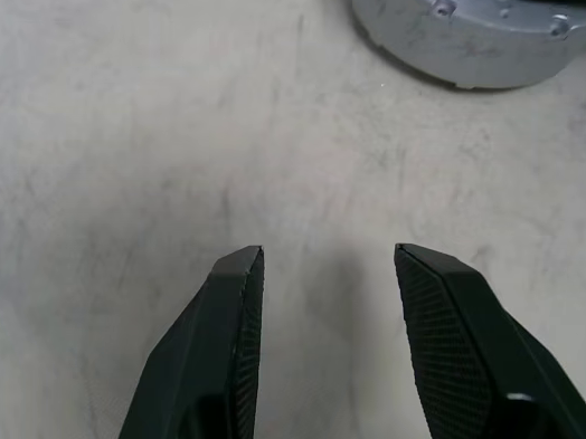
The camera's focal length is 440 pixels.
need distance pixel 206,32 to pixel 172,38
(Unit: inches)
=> About 0.4 inches apart.
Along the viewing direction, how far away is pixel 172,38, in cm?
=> I'd say 14.5 centimeters.
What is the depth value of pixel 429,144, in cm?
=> Maybe 13.7 centimeters.
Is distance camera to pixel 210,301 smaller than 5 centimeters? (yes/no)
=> no
